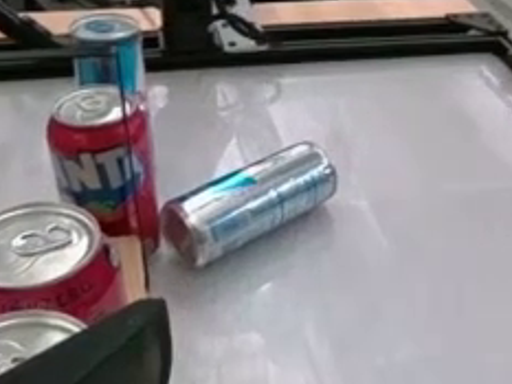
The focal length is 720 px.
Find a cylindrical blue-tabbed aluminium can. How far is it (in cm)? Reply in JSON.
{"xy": [99, 34], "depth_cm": 52.2}
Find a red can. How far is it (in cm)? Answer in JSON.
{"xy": [99, 126], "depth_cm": 44.8}
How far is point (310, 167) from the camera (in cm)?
55.3
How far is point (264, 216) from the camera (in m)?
0.525
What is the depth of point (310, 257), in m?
0.542
